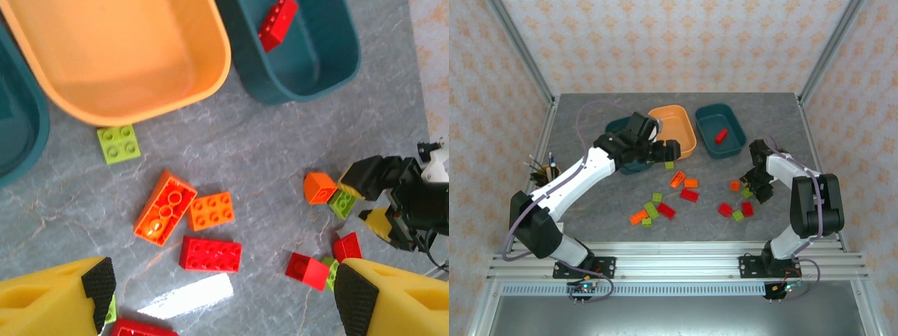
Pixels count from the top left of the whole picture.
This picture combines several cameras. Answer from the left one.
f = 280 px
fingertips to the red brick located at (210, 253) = 20.3 centimeters
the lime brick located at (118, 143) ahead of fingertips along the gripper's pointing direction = 16.6 centimeters
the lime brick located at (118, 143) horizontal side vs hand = left
